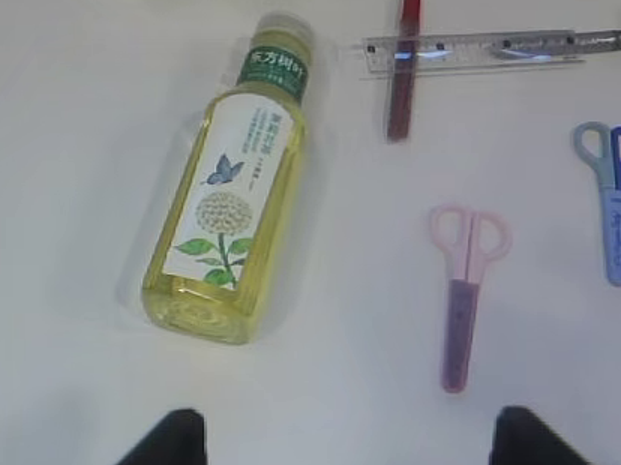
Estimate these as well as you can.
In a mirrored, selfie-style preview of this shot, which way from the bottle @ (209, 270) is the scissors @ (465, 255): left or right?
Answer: Left.
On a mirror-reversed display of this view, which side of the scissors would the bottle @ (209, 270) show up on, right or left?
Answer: Right.
